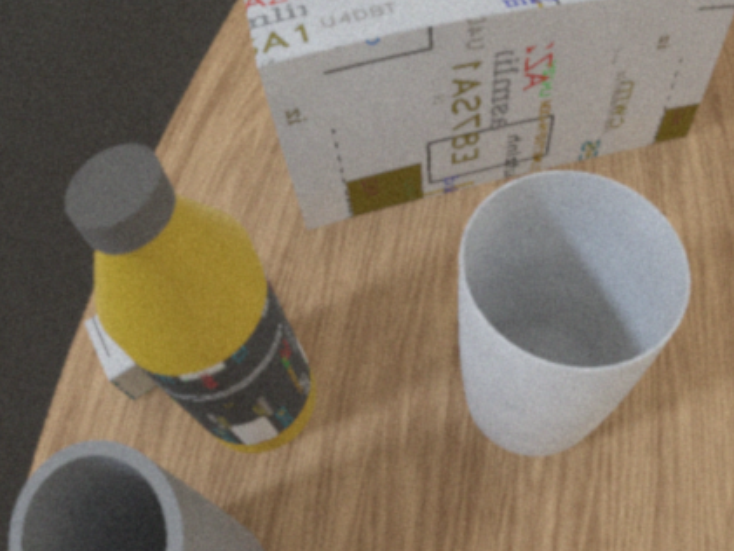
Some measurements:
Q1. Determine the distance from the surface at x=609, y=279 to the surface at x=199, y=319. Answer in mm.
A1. 162

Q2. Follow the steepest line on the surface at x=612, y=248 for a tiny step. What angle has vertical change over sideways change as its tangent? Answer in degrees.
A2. 89

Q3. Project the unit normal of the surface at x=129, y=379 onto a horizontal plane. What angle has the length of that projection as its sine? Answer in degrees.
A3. 89

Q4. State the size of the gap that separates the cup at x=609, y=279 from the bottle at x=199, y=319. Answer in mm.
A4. 66

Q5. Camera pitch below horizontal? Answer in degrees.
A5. 58

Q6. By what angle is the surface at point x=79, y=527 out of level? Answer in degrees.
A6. 89

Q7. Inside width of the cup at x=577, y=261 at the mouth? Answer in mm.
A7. 74

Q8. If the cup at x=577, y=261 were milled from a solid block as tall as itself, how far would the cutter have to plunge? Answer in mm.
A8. 109

